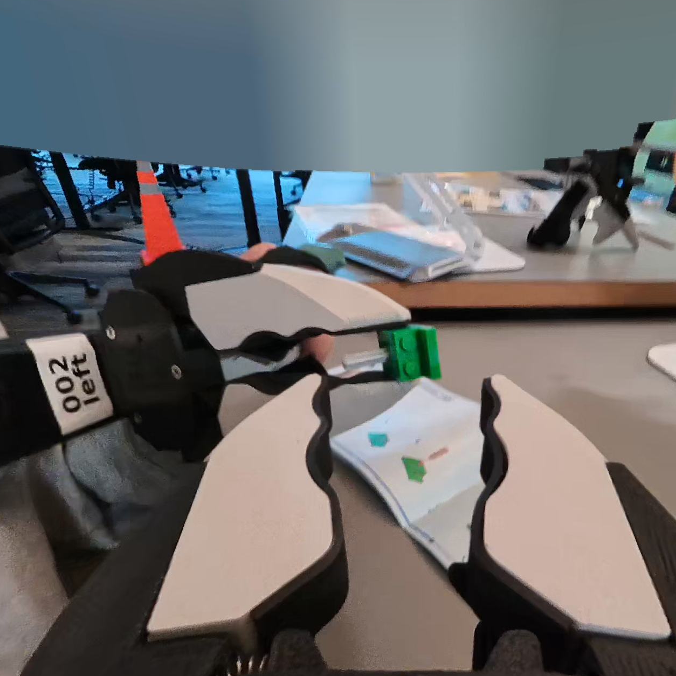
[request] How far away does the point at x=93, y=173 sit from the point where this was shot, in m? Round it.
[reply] about 5.10m
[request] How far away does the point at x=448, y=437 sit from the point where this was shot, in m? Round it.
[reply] about 0.31m
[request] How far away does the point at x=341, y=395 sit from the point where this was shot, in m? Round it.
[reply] about 0.39m
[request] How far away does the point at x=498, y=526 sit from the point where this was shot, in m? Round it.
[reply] about 0.07m
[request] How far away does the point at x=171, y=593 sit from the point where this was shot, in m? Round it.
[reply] about 0.07m
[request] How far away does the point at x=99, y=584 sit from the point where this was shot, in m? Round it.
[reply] about 0.07m
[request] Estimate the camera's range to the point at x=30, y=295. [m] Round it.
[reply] about 2.49m
